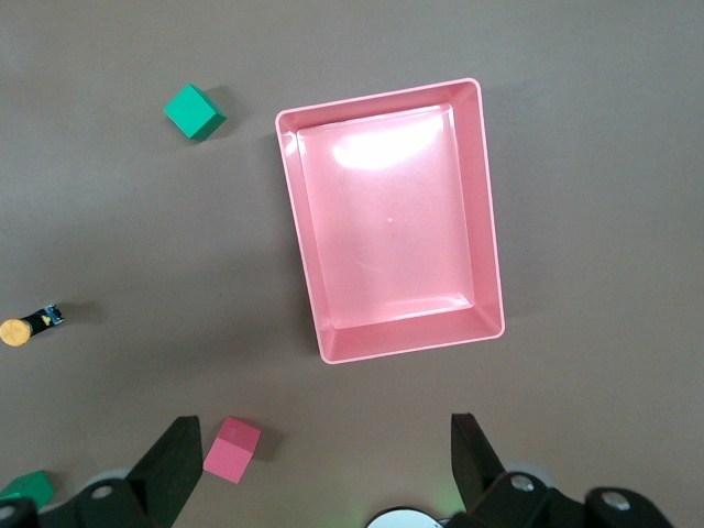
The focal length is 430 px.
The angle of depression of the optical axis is 78 degrees.
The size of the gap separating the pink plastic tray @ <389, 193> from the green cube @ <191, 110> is 3.3 in.
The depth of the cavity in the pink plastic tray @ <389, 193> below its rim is 3.6 in.
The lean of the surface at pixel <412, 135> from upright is 90 degrees.
